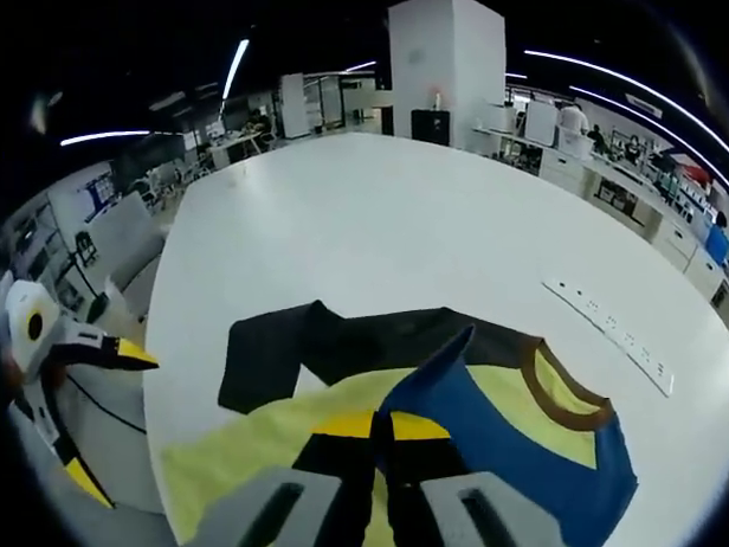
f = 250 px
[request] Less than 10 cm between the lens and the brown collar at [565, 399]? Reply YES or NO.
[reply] NO
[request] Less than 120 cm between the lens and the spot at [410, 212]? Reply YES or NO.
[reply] YES
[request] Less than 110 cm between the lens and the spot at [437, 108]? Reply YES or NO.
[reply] NO
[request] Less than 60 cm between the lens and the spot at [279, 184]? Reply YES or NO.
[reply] NO
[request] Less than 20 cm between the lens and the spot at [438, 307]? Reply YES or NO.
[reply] NO
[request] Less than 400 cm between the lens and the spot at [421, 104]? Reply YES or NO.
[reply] YES
